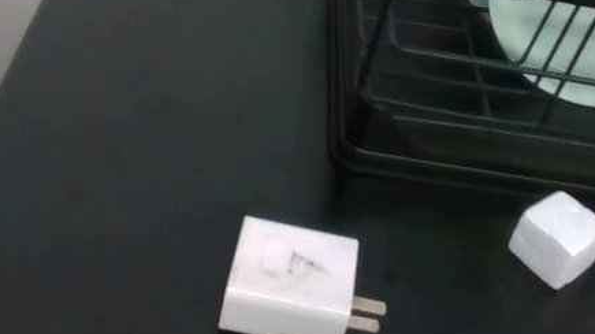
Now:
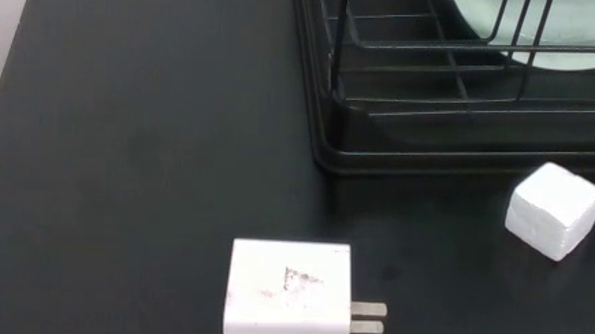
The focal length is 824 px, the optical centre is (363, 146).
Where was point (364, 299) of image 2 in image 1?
[365, 295]
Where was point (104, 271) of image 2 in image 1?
[110, 228]
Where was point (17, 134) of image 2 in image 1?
[40, 80]
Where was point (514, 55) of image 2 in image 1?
[542, 82]
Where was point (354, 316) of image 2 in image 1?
[354, 311]
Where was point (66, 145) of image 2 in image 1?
[87, 99]
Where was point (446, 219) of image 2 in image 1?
[452, 232]
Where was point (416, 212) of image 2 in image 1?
[424, 220]
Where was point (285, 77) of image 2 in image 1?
[311, 68]
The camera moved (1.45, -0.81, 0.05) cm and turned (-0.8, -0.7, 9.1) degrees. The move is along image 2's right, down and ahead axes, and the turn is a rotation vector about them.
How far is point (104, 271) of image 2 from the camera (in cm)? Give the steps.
Match in image 1: (110, 228)
Lens distortion: small
Without the rotation = (110, 228) rotated by (0.8, 0.7, -9.1) degrees = (136, 254)
Shift in x = 136 - 104 = 32 px
Pixels from centre = 136 - 363 = -227 px
Depth = (focal length × move right - pixels from centre × move ahead) / shift = (824 × 1.45 - (-227) × 0.05) / 32 = (1194.8 - (-11.35)) / 32 = 1206.15 / 32 = 37.7 cm
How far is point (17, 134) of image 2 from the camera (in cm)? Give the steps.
Match in image 1: (40, 80)
Lens distortion: small
Without the rotation = (40, 80) rotated by (0.8, 0.7, -9.1) degrees = (44, 120)
Shift in x = 44 - 17 = 27 px
Pixels from centre = 44 - 363 = -319 px
Depth = (focal length × move right - pixels from centre × move ahead) / shift = (824 × 1.45 - (-319) × 0.05) / 27 = (1194.8 - (-15.95)) / 27 = 1210.75 / 27 = 44.8 cm
